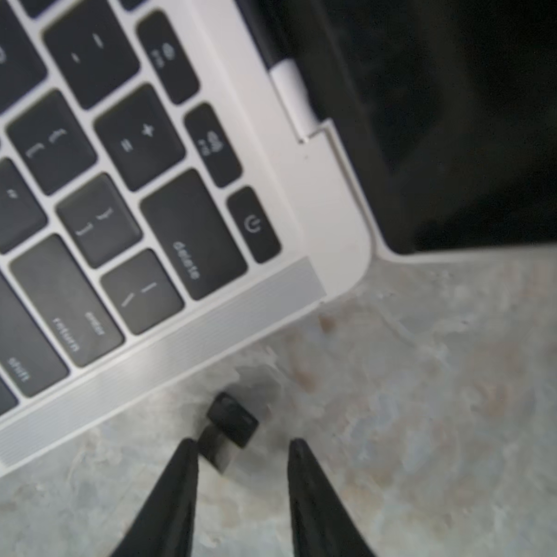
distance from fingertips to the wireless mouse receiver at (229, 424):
0.4in
